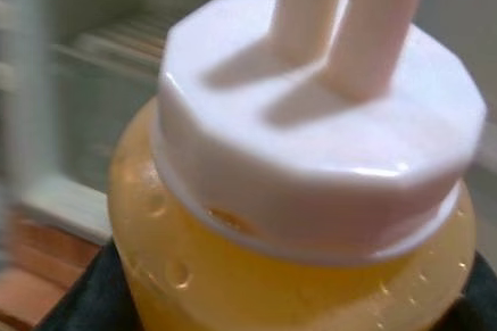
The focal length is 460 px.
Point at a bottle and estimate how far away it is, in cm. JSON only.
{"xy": [291, 208], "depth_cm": 5.4}
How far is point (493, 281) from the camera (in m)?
0.066
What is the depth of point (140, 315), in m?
0.063
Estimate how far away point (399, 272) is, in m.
0.061
